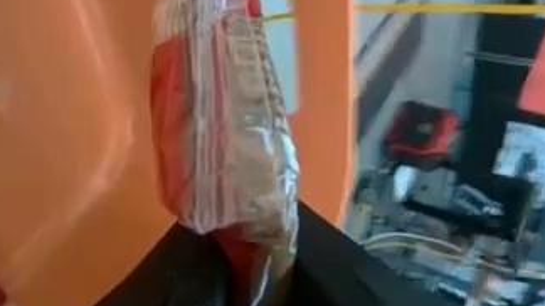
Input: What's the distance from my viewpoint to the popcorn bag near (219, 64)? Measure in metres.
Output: 0.08 meters
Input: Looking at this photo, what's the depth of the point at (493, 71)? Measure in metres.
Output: 4.71 meters
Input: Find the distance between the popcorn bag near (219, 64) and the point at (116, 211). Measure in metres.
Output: 0.19 meters
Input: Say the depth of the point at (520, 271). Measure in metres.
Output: 4.32 meters
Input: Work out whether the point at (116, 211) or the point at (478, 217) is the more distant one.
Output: The point at (478, 217)
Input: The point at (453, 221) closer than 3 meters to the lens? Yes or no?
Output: No
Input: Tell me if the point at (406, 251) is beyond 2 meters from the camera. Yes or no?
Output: Yes
